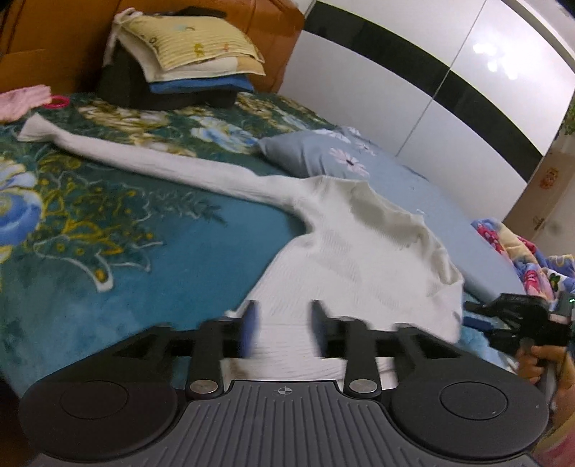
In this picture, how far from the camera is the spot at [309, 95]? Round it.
Looks like 1.7 metres.
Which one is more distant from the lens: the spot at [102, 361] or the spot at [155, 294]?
The spot at [155, 294] is more distant.
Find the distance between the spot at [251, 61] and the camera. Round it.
Maybe 0.6 metres.
